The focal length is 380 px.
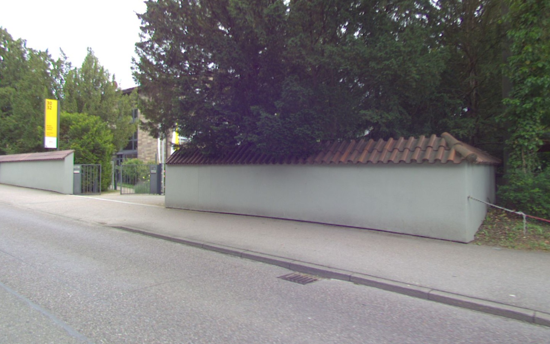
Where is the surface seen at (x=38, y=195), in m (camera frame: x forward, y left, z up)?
(18.22, 11.67, -1.13)

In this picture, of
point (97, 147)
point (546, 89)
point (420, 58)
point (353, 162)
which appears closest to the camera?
point (420, 58)

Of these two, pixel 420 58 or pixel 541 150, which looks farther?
pixel 541 150

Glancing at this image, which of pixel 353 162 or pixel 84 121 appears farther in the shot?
pixel 84 121

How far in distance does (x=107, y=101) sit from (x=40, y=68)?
5370 mm

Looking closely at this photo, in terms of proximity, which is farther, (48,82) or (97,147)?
(48,82)

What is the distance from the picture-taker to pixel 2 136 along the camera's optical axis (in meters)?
31.1

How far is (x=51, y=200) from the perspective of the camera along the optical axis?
53.7 feet

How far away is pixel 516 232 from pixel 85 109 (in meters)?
22.2

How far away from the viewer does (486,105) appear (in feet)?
44.5

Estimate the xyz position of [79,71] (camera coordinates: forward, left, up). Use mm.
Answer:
(24945, 13416, 6643)

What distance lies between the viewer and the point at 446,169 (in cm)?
734

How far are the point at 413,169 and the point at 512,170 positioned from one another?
13.5 feet

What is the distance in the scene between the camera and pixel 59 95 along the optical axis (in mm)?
24583

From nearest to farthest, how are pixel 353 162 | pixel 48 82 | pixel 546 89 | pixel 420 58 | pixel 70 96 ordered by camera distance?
pixel 420 58, pixel 353 162, pixel 546 89, pixel 70 96, pixel 48 82

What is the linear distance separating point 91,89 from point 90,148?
201 inches

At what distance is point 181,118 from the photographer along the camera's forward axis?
1235 cm

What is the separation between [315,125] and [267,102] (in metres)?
1.47

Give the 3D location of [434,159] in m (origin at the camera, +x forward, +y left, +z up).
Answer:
(7.43, -3.06, 0.25)

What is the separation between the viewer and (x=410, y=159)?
25.3ft

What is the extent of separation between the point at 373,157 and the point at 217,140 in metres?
4.98

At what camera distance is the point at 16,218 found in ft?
34.9

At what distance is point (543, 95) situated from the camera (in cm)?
955
